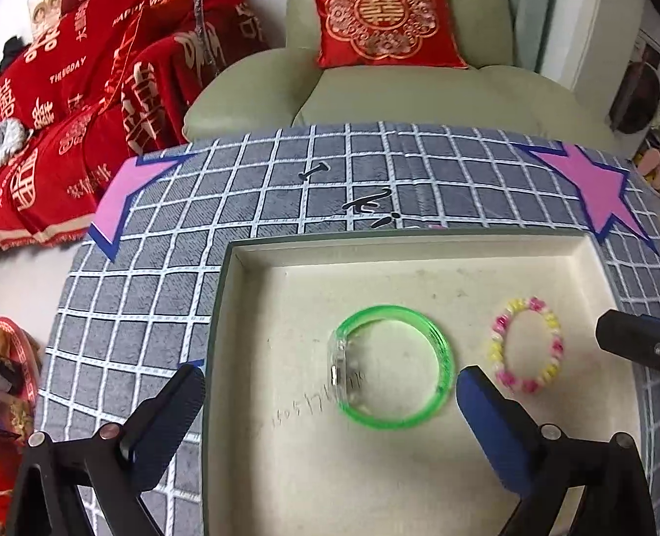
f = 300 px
Find the distance between the green armchair at (425, 93) and the camera. 548 millimetres
What depth would a depth sensor at the camera report for the cream tray at (249, 259)? 209 millimetres
Please tell me whether the checked table at (141, 289) or point (389, 156) is farther from the camera. point (389, 156)
What is the distance between the camera and point (406, 514)? 127 millimetres
Find the distance between the cream tray at (249, 259) and the checked table at (141, 289). 108 millimetres
Checking: how far is point (323, 202) from the green armchair at (425, 93)? 484 millimetres
What's the camera depth reading for point (328, 70)? 680 millimetres
Determine whether point (277, 279) is positioned farther from the camera than point (314, 181). (Y/N) N
